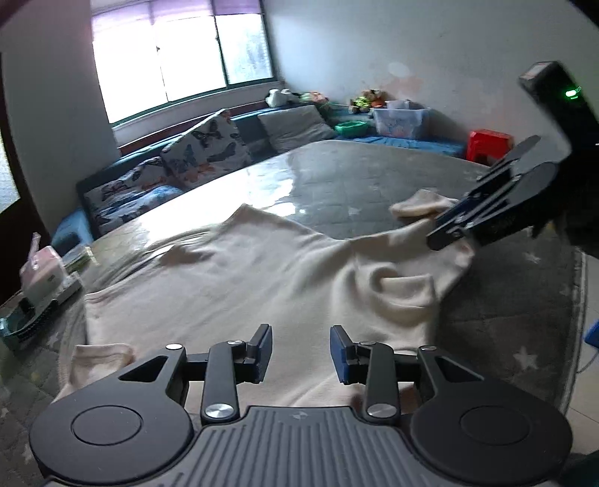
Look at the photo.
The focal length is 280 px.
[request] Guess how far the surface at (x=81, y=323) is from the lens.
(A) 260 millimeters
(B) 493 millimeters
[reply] (A) 260 millimeters
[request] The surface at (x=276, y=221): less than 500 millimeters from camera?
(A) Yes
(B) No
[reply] (A) Yes
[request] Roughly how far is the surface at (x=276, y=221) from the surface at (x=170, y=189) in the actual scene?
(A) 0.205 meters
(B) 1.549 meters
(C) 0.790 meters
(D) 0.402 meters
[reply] (B) 1.549 meters
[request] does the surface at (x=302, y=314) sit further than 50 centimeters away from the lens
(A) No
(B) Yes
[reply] (A) No
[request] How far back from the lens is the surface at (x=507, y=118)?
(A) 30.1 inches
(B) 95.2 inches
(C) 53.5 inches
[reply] (C) 53.5 inches
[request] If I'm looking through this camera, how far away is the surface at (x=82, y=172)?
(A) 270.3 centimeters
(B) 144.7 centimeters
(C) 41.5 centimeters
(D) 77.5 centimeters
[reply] (B) 144.7 centimeters
